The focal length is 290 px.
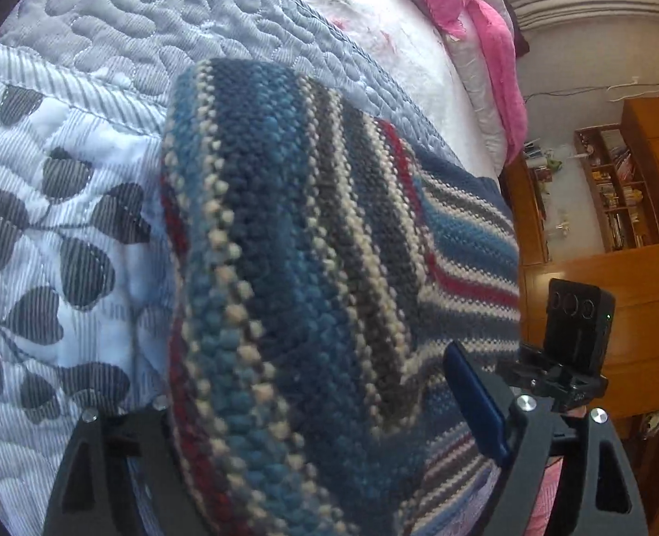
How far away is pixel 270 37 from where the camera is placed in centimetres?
13.7

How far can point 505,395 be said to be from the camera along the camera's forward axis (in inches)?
3.06

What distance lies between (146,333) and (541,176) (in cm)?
302.2

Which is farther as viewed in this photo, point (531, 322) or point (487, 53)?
point (531, 322)

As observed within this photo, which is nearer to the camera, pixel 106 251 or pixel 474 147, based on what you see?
pixel 106 251

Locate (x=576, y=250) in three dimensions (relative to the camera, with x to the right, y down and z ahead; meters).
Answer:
(2.169, -0.169, 1.808)

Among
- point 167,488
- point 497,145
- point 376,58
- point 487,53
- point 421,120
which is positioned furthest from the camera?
point 497,145

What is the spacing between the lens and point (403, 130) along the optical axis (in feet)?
0.804

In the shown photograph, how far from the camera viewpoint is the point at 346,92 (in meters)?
0.184

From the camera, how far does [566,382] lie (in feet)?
0.488

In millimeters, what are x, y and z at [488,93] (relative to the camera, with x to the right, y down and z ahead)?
(486, -552, 666)

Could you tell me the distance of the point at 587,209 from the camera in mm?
1760

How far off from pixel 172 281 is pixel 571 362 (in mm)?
318

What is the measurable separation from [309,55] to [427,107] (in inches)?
8.48

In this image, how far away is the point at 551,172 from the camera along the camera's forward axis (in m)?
2.024

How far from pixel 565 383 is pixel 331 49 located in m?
0.317

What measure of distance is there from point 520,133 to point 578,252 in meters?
1.765

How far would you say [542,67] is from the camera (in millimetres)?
1201

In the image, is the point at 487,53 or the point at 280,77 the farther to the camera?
the point at 487,53

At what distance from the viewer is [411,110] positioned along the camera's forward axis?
0.263 meters

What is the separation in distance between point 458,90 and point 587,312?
1.906 ft

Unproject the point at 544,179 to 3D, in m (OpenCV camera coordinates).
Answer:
(2.059, -0.882, 2.085)

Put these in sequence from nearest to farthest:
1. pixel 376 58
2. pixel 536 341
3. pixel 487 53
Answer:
pixel 376 58
pixel 487 53
pixel 536 341
